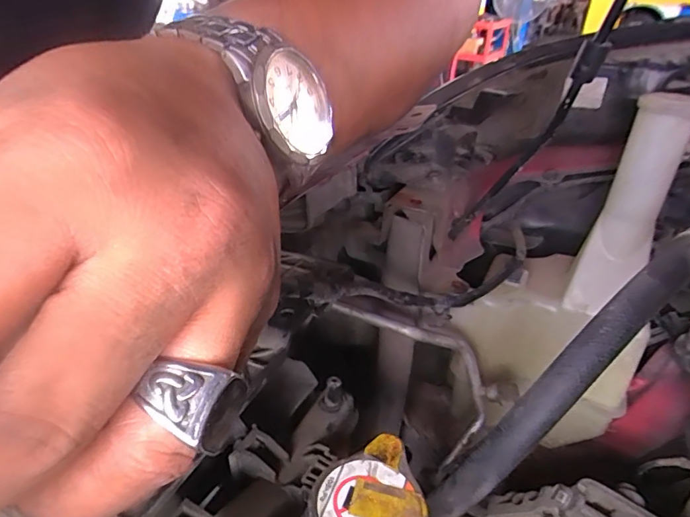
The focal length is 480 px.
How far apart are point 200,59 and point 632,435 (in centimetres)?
54.8

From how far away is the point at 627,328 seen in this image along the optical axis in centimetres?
25.3

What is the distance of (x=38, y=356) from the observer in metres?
0.08

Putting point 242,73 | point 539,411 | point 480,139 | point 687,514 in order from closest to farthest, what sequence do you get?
1. point 242,73
2. point 539,411
3. point 687,514
4. point 480,139

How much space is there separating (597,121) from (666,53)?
7.3cm

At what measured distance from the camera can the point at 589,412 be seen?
43.9 centimetres

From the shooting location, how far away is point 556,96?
427 mm

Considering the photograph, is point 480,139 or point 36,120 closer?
point 36,120

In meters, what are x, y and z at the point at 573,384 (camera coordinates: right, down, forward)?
(0.118, 0.065, 0.251)

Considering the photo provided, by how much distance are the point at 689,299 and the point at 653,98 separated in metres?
0.29

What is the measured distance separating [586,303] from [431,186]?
16.4 centimetres

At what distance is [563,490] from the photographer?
322mm

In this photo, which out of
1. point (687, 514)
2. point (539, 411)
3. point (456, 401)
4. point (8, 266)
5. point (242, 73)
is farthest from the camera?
point (456, 401)

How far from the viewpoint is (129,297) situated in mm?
87

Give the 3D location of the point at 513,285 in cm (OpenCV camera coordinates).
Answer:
(15.0, 2.4, 43.1)

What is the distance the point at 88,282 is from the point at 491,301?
0.39m

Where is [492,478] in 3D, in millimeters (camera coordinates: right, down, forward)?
(83, 123, 271)

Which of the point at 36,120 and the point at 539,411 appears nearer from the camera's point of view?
the point at 36,120

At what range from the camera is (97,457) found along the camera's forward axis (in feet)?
0.31

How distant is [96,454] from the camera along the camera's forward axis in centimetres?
9.4

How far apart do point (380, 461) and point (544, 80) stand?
0.36m

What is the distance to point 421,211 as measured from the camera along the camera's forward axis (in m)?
0.39

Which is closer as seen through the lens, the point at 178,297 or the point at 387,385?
the point at 178,297
